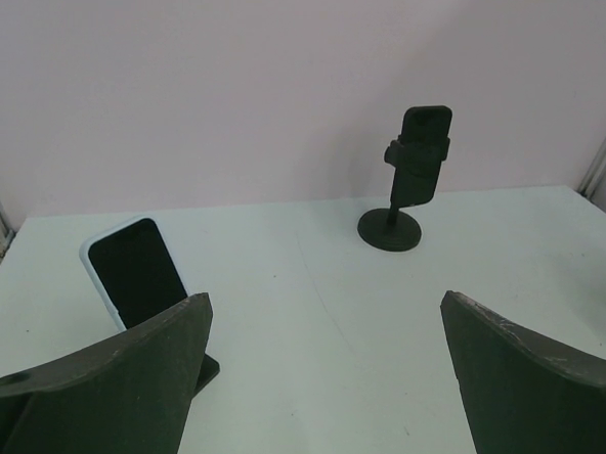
Compared with the jaws, the phone near <128, 261> is off to the left.
The along-axis distance from the fingertips to the phone near <128, 261> works out to 14 cm.
